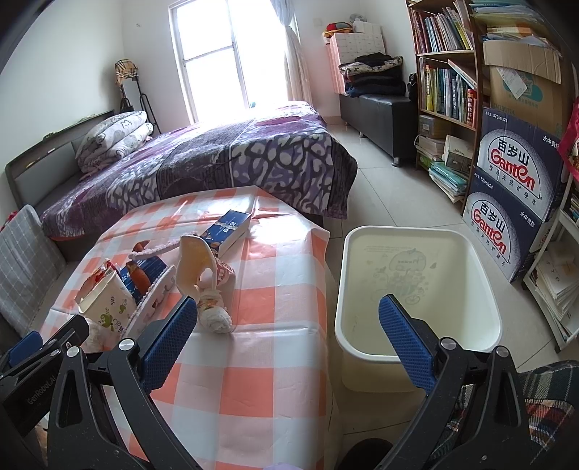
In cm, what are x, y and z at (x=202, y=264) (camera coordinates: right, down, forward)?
(-10.3, 3.3, 24.8)

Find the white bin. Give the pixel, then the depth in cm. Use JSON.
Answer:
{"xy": [416, 283], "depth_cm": 38.6}

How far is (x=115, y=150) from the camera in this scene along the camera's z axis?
1.240 metres

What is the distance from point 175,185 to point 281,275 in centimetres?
49.1

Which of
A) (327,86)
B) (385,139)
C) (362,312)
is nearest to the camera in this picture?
(362,312)

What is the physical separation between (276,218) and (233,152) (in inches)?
10.99

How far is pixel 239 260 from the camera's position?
0.334 m

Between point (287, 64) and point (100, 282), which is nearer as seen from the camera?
point (100, 282)

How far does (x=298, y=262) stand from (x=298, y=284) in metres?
0.040

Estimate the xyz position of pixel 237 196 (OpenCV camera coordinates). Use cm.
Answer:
(-12.4, -9.5, 52.0)

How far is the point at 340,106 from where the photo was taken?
7.014 ft

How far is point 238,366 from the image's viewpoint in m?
0.203

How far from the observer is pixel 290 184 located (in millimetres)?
564

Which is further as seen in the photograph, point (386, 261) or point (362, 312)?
point (362, 312)

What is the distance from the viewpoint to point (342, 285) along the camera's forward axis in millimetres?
266

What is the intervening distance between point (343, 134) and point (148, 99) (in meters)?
2.421

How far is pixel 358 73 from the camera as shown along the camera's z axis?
52.23 inches

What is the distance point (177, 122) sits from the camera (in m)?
2.267
